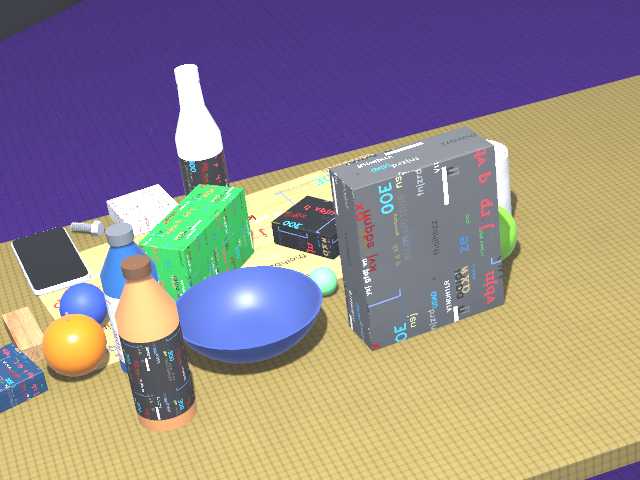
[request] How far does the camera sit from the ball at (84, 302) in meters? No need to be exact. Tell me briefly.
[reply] Looks like 1.6 meters.
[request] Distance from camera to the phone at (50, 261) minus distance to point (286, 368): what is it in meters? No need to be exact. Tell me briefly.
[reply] Just about 0.3 meters.
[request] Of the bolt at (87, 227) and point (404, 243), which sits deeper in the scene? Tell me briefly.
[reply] The bolt at (87, 227).
